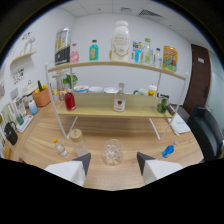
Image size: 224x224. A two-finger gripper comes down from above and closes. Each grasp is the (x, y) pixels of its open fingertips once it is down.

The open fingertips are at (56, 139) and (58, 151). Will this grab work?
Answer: Yes

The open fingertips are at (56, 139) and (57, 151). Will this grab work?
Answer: Yes

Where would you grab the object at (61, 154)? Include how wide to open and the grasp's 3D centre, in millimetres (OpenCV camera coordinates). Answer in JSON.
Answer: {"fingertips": [[54, 147], [62, 142]], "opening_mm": 41, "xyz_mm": [-209, 125, 275]}

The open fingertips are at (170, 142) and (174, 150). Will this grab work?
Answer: Yes

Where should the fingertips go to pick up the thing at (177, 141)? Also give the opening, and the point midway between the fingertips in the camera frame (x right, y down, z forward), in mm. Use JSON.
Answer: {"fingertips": [[169, 143], [175, 149]], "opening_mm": 42, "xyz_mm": [257, 143, 281]}

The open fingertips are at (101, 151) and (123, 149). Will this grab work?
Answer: Yes

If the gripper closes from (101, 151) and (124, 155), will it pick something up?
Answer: Yes

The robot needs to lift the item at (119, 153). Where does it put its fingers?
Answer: [[101, 151], [125, 153]]

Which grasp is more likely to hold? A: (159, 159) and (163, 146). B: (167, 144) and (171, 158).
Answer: B

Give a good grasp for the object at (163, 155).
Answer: [[165, 146], [171, 155]]

